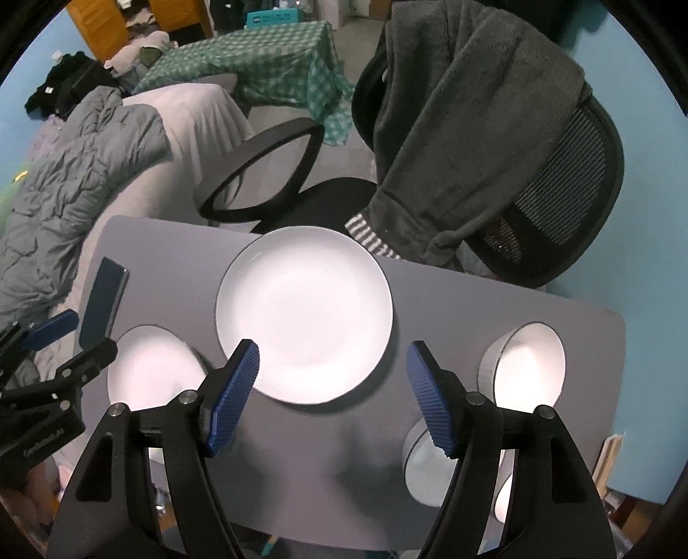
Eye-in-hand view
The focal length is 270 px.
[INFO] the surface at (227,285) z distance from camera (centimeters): 24
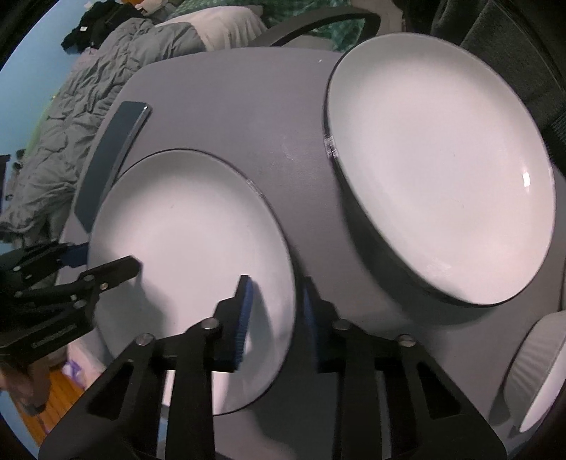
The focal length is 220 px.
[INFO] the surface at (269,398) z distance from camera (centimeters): 12
